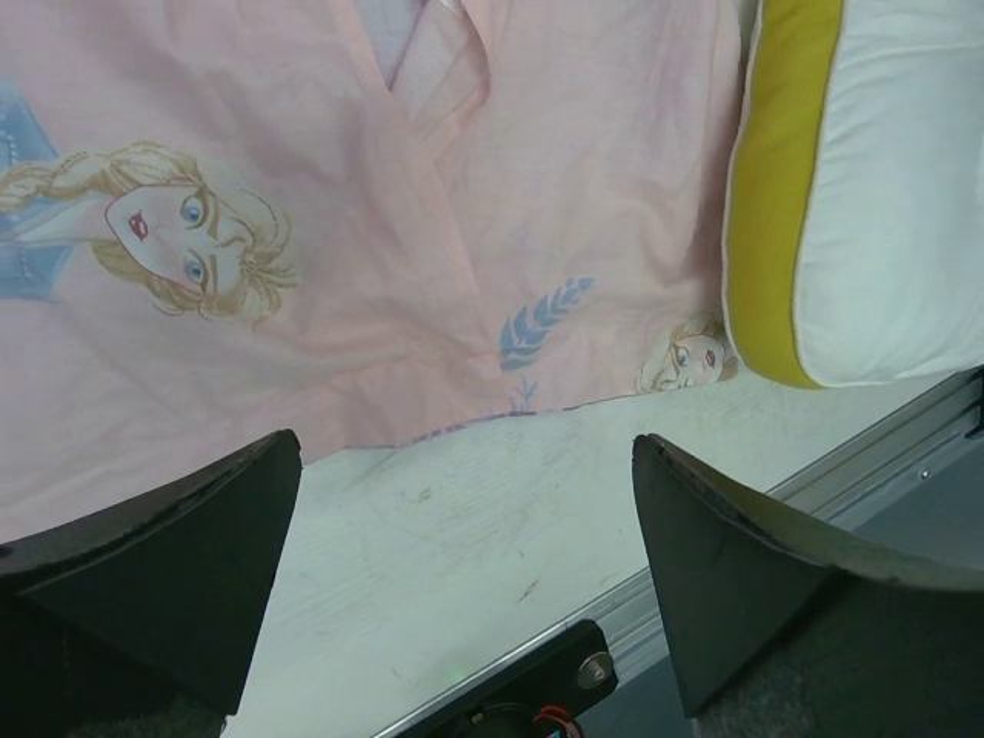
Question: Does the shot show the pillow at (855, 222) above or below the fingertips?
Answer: above

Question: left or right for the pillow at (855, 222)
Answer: right

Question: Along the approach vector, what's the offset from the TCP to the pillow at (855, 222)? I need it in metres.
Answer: 0.164

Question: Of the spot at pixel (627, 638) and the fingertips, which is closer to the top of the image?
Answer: the fingertips

